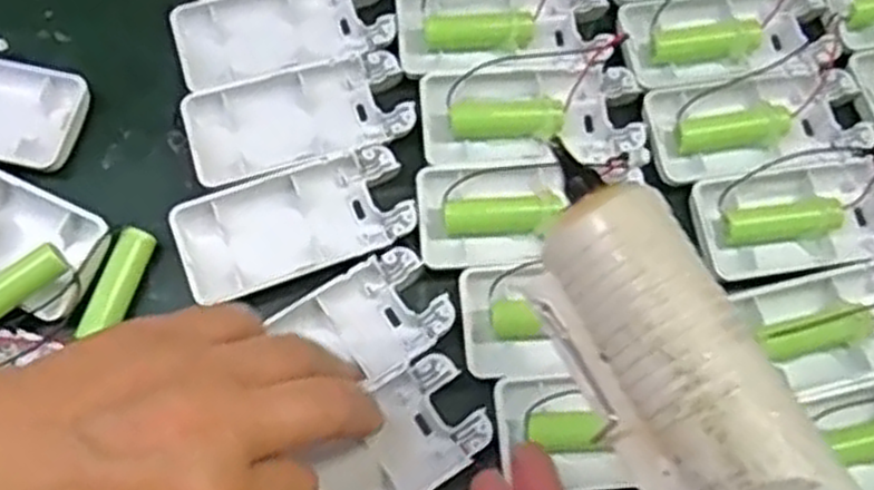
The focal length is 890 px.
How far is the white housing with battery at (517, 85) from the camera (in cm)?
39.2
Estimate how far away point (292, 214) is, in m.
0.362
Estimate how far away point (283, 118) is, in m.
0.382
